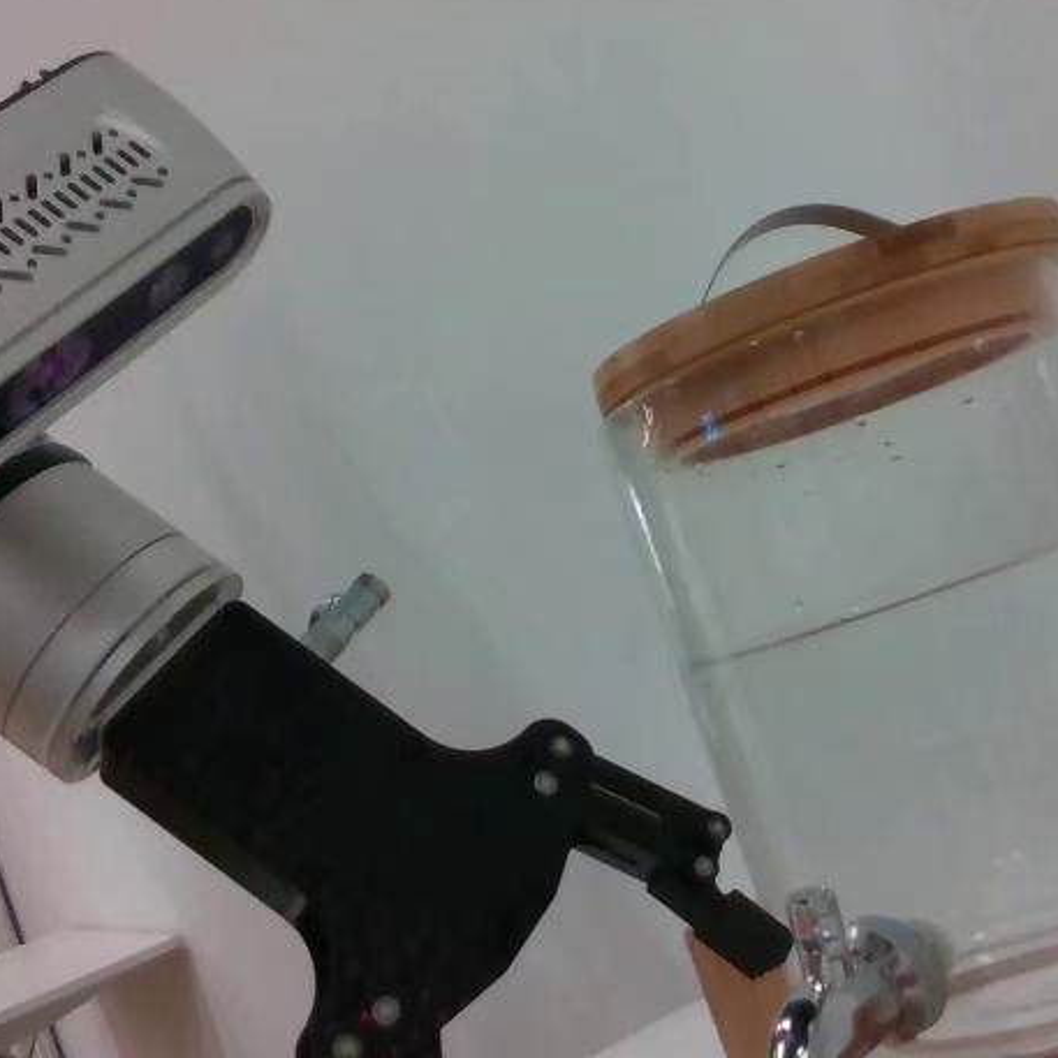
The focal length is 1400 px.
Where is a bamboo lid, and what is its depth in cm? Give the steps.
Position in the image: (908, 306)
Endpoints: (812, 259), (868, 409)
Size in the image = sqrt((868 - 812)**2 + (409 - 259)**2) = 160 px
Real size ~ 4.2 cm
Depth = focal length * real size / size in the image = 1400 * 4.2 / 160 = 36.8 cm
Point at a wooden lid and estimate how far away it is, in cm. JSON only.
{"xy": [883, 265], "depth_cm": 36.0}
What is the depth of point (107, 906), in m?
1.423
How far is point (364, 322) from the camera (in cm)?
89.9
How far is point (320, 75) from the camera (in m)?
0.882
